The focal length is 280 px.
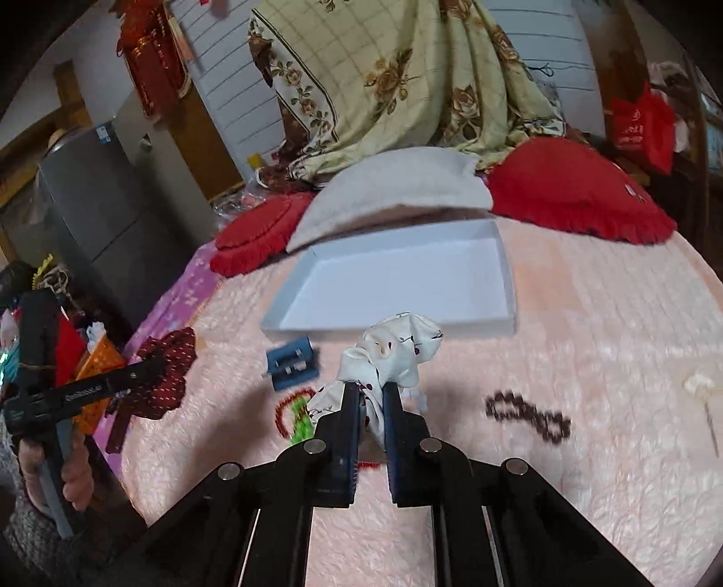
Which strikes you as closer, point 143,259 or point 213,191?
point 143,259

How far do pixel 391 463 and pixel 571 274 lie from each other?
13.97 inches

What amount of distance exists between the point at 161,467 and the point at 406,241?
53.0cm

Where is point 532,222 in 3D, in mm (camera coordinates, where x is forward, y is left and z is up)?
(387, -283, 165)

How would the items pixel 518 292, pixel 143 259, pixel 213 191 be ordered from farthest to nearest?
pixel 213 191
pixel 143 259
pixel 518 292

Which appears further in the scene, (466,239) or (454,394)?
(466,239)

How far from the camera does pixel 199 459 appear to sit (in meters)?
0.284

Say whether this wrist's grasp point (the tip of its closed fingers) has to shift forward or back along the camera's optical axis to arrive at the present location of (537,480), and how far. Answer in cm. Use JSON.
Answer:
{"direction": "back", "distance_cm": 7.3}

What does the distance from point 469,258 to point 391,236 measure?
13.6cm

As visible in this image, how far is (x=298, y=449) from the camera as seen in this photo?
7.5cm

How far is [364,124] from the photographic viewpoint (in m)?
0.826

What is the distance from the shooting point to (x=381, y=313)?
360 mm

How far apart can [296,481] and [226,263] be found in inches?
26.88

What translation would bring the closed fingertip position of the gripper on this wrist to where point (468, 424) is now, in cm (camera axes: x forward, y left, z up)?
(9.3, -9.1, -5.6)

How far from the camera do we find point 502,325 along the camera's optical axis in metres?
0.258

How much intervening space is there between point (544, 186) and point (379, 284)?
0.345 meters

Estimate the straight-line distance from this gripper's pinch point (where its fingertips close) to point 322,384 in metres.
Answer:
0.194

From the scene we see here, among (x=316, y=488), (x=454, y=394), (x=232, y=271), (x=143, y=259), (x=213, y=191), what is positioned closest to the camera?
(x=316, y=488)

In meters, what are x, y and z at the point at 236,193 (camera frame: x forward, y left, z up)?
(1.018, 0.552, 0.547)

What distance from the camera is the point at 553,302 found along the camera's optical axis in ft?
0.894

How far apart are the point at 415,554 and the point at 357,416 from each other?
16.6cm

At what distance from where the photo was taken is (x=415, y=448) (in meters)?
0.079

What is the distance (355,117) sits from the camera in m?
0.820

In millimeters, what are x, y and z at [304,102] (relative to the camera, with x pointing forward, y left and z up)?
(825, 233, 852)

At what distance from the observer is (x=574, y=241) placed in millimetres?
328

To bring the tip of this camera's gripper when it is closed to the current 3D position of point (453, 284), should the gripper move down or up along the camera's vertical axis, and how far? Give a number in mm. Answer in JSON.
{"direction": "up", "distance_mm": 83}

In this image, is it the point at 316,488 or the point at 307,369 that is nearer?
the point at 316,488
